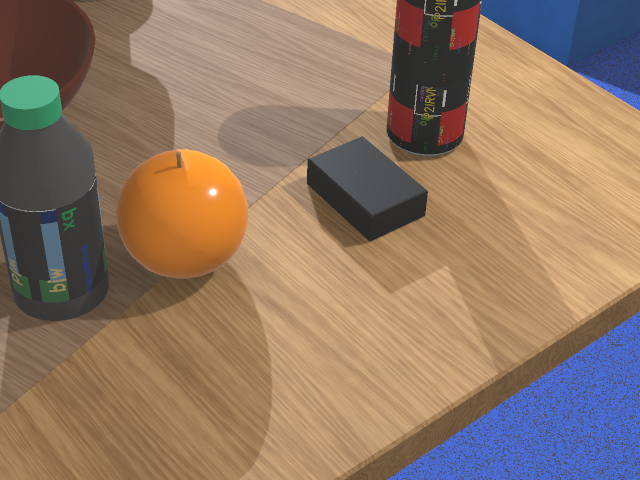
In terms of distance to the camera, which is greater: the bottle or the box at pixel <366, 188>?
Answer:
the box
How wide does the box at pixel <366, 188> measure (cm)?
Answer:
4.9cm
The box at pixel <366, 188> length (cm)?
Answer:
7.1cm
